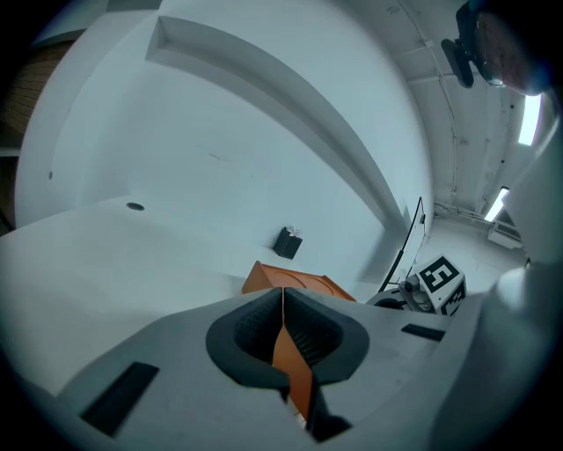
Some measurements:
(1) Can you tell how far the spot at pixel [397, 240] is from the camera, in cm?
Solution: I'd say 180.0 cm.
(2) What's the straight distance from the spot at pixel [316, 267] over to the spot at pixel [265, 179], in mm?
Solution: 759 mm
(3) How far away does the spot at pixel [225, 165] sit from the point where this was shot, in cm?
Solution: I'd say 55.3 cm.
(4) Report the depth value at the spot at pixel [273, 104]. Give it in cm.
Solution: 55.3 cm.
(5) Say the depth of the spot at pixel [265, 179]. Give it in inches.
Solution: It's 25.7 in away.
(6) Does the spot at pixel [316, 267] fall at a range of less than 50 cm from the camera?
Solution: no
